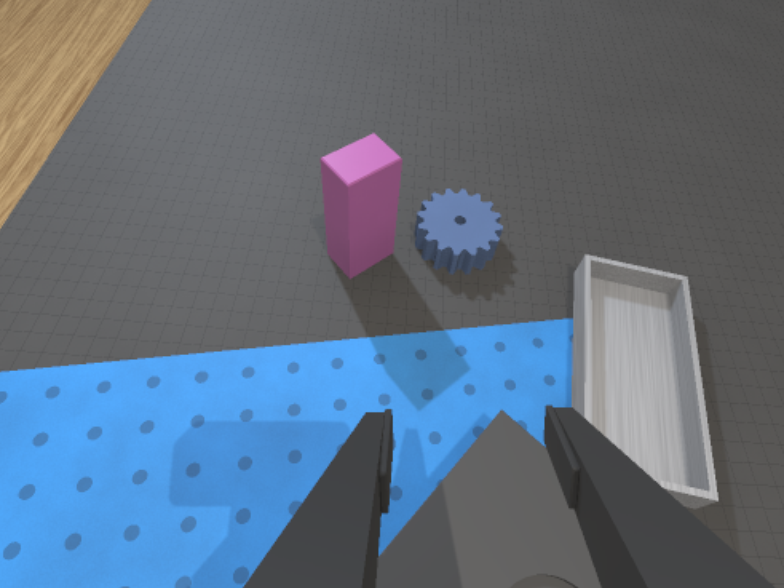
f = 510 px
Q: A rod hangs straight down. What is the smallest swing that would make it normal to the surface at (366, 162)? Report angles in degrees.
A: 0
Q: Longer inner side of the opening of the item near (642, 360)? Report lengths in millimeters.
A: 121
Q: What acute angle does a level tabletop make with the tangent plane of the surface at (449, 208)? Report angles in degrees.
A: 1
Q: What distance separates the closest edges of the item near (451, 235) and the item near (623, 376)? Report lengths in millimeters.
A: 52
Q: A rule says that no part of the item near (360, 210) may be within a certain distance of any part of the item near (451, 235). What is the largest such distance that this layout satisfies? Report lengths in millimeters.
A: 15
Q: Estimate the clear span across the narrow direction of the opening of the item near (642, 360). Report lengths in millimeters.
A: 56
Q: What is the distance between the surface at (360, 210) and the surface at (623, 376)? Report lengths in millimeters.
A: 171
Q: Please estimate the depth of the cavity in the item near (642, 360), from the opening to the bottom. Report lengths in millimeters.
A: 16
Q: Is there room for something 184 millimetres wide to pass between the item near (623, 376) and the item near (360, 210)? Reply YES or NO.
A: NO
